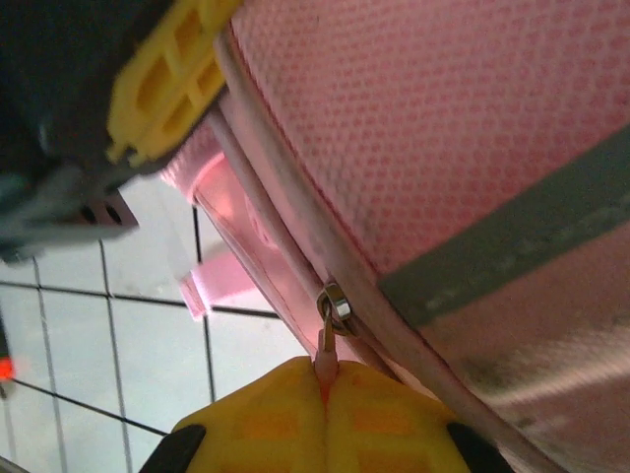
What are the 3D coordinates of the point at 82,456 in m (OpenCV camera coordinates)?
(-0.206, 0.191, 0.341)

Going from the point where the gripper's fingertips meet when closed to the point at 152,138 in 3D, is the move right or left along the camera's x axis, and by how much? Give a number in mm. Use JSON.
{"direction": "left", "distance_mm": 35}

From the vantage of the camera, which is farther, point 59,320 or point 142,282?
point 59,320

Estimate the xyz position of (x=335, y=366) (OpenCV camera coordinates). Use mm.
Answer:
(4, 27, 85)

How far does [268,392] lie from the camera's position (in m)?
0.07

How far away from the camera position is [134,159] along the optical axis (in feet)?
0.26

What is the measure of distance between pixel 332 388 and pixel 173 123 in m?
0.06

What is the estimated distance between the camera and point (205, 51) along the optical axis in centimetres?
7.4

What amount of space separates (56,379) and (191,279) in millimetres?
213

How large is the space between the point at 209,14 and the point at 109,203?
0.06 meters

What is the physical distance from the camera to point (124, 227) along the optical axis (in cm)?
11.3

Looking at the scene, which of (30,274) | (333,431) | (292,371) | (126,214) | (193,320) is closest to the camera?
(333,431)

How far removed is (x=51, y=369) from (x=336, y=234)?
0.38 metres

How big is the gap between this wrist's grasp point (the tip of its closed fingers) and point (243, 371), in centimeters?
15.5

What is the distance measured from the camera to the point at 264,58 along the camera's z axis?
7.9 centimetres

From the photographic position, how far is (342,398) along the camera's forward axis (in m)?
0.07

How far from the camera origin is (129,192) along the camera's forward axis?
26.3 cm

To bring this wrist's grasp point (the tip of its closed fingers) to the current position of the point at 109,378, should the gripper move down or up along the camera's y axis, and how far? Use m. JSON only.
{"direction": "down", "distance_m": 0.075}

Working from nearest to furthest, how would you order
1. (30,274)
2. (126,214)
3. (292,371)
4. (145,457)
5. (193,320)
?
(292,371), (126,214), (193,320), (145,457), (30,274)

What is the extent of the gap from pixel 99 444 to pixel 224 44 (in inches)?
14.36

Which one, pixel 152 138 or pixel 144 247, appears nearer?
pixel 152 138

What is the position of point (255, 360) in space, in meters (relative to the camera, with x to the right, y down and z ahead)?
(-0.035, 0.070, 0.229)

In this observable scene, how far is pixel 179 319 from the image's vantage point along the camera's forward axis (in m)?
0.26

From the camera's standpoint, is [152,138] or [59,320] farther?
[59,320]

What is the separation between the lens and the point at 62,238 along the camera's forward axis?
0.08 metres

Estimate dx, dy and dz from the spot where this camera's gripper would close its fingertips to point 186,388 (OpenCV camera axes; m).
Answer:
(-0.089, 0.066, 0.169)

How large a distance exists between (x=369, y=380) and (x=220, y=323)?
0.578 feet
